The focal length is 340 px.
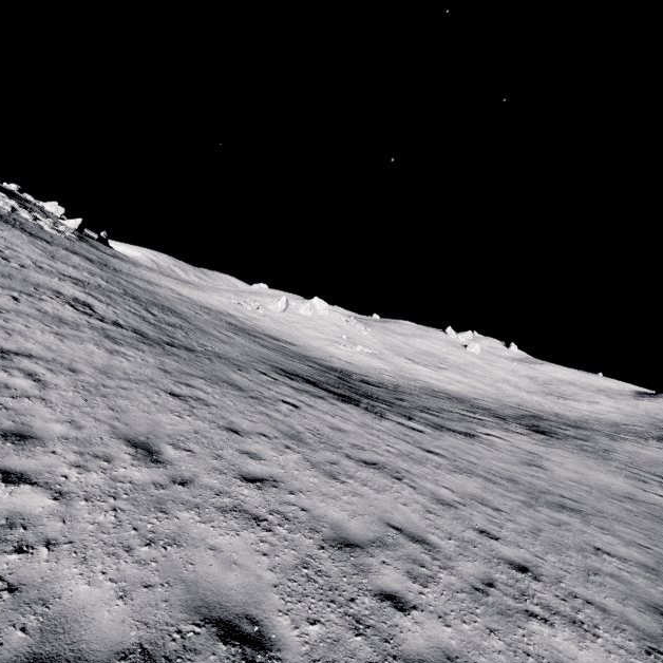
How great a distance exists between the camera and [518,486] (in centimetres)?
1244

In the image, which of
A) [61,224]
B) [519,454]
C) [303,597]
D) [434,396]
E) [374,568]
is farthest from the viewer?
[61,224]

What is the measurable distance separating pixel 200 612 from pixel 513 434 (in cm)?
2400

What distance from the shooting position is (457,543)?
7.16m

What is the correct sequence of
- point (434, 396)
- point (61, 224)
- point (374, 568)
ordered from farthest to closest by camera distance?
point (61, 224), point (434, 396), point (374, 568)

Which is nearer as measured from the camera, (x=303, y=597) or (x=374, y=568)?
(x=303, y=597)

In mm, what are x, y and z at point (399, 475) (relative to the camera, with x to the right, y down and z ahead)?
(1947, 4136, 9678)

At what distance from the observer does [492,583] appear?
20.3ft

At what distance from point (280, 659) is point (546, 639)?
4.37 meters

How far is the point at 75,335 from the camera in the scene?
37.5ft

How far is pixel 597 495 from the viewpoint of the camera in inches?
571

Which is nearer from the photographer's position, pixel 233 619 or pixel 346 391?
pixel 233 619

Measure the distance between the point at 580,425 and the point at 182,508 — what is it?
4729cm

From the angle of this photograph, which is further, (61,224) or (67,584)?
(61,224)

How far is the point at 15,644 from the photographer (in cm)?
305

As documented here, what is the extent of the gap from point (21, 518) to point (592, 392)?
92.7m

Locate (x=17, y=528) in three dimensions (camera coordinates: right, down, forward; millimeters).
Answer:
(-3814, 2396, 4125)

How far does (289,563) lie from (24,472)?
13.6 ft

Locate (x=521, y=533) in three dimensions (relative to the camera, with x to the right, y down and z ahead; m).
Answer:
(4.82, 5.15, 8.60)

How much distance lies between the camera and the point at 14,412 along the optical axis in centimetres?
627

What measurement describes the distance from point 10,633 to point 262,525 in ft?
10.3

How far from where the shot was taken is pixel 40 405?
266 inches

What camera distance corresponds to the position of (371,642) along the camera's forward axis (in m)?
4.22
